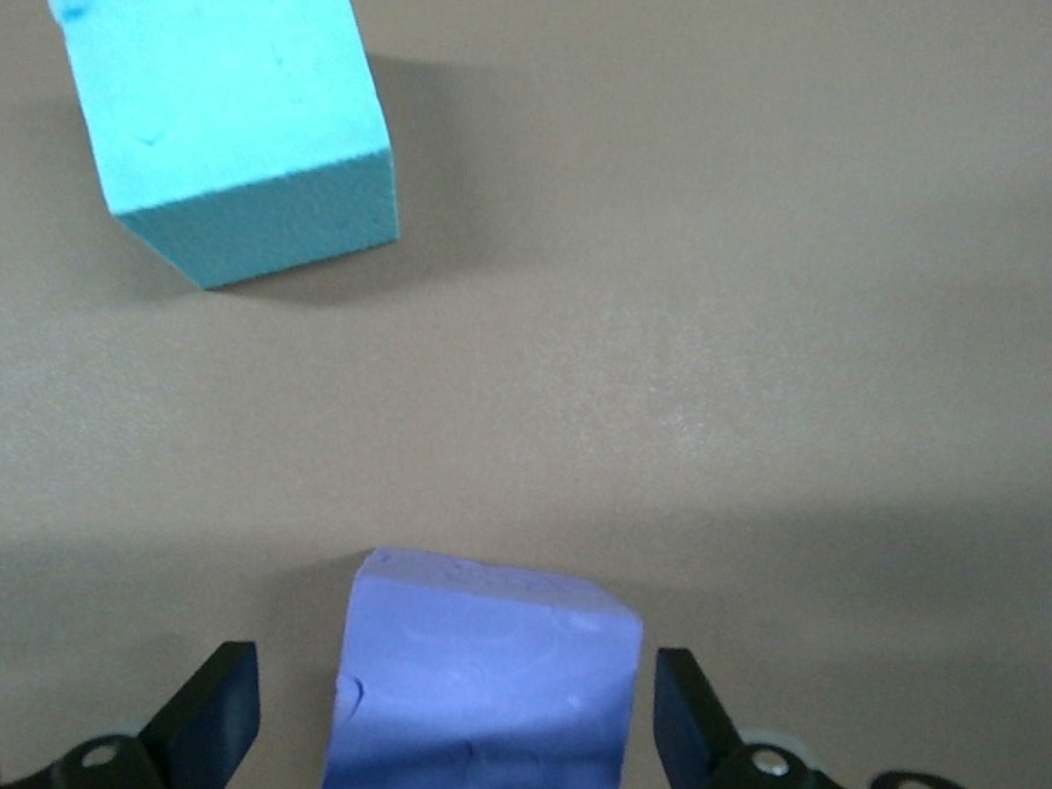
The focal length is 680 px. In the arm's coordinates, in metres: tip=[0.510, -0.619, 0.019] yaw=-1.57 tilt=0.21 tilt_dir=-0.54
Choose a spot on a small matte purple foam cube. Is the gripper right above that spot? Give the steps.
Small matte purple foam cube: at (479, 699)
Where the gripper would land: (457, 680)
Gap right in the picture ≈ 0.003 m
Gap up in the picture ≈ 0.004 m
Picture right, in the arm's axes = (cos(yaw), sin(yaw)) = (cos(-1.57), sin(-1.57)) = (0.001, -1.000)
Picture up, in the arm's axes = (-sin(yaw), cos(yaw)) = (1.000, 0.001)
Move = gap right × picture right + gap up × picture up = 0.003 × (0.001, -1.000) + 0.004 × (1.000, 0.001) = (0.004, -0.003) m
New position = tip + move = (0.510, -0.619) + (0.004, -0.003) = (0.514, -0.622) m
Distance to move = √(0.004² + (-0.003)²) = 0.005 m
Lined up (within 0.02 m)? 0.005 < 0.02, so yes
